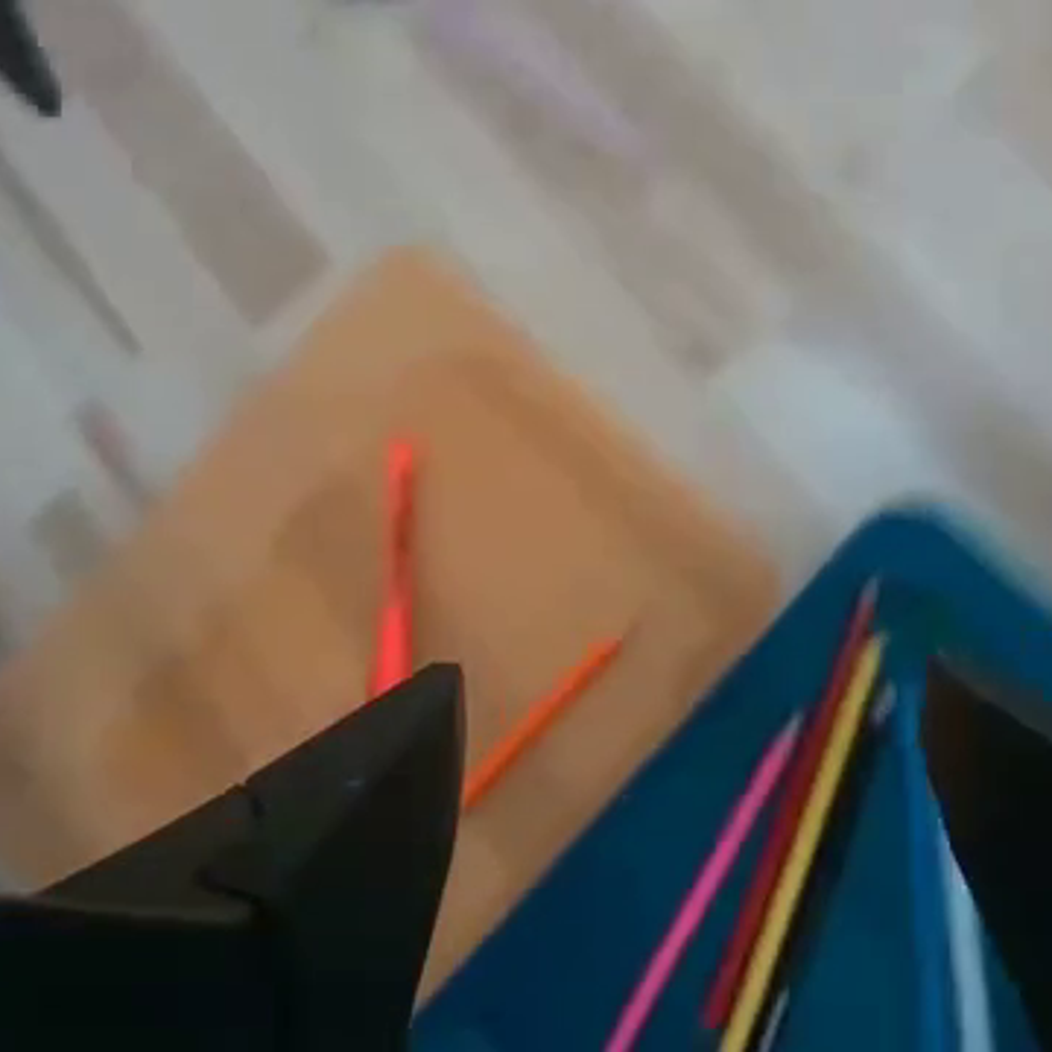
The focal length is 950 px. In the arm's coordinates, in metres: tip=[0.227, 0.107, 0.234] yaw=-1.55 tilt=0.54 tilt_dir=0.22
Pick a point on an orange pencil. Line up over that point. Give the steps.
Orange pencil: pixel (571, 688)
Going straight down, the gripper lands at: (709, 695)
Error right in the image ≈ -0.052 m
Error up in the image ≈ 0.002 m
Image right, in the arm's axes = (cos(yaw), sin(yaw)) = (cos(-1.55), sin(-1.55)) = (0.021, -1.000)
Image up, in the arm's axes = (-sin(yaw), cos(yaw)) = (1.000, 0.021)
Move = error right × image right + error up × image up = -0.052 × (0.021, -1.000) + 0.002 × (1.000, 0.021) = (0.001, 0.052) m
Goal = tip + move = (0.227, 0.107) + (0.001, 0.052) = (0.228, 0.159) m
Distance to move = √(0.001² + 0.052²) = 0.052 m
Lined up to begin with (within 0.02 m)? 0.052 ≥ 0.02, so no
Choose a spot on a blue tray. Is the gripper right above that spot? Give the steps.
Blue tray: pixel (536, 992)
Going straight down, the gripper lands at: (709, 695)
Error right in the image ≈ -0.064 m
Error up in the image ≈ -0.107 m
Image right, in the arm's axes = (cos(yaw), sin(yaw)) = (cos(-1.55), sin(-1.55)) = (0.021, -1.000)
Image up, in the arm's axes = (-sin(yaw), cos(yaw)) = (1.000, 0.021)
Move = error right × image right + error up × image up = -0.064 × (0.021, -1.000) + (-0.107) × (1.000, 0.021) = (-0.108, 0.062) m
Goal = tip + move = (0.227, 0.107) + (-0.108, 0.062) = (0.119, 0.169) m
Distance to move = √((-0.108)² + 0.062²) = 0.125 m
Lined up (within 0.02 m)? 0.125 ≥ 0.02, so no
